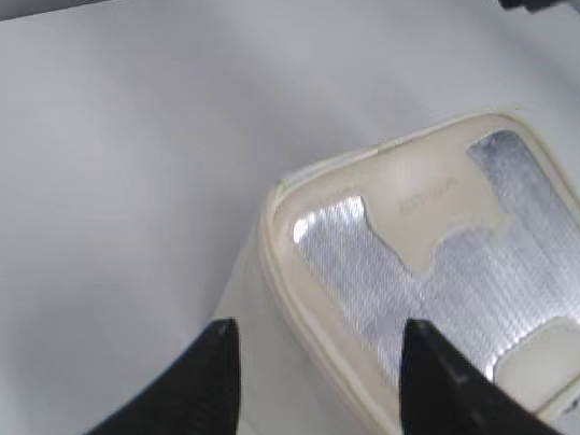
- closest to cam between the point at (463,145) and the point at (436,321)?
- The point at (436,321)
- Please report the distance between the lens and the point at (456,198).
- 271 millimeters
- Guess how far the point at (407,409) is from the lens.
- 111 millimeters
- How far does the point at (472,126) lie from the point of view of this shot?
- 298 millimeters
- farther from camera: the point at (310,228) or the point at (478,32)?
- The point at (478,32)
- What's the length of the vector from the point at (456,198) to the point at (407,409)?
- 178 millimeters
